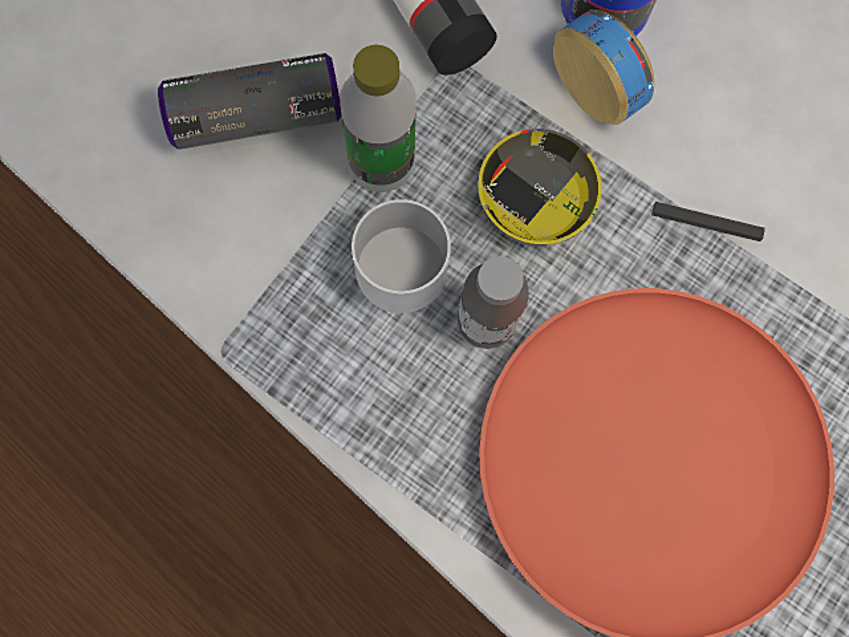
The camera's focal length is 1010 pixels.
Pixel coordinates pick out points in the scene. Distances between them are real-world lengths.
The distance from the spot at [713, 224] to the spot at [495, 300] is 0.225 m.
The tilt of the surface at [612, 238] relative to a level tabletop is 0 degrees.
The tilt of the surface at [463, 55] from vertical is 0 degrees.
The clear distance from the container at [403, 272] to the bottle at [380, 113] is 0.029 m.
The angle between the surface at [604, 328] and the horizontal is 26 degrees.
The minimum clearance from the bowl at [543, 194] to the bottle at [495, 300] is 0.036 m.
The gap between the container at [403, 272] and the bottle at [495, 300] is 0.019 m.
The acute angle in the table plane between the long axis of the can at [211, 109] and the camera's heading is 74 degrees.
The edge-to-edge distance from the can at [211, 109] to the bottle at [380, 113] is 0.016 m.
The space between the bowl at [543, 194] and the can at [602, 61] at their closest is 0.031 m.
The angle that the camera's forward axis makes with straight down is 14 degrees.
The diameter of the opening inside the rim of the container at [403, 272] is 0.067 m.
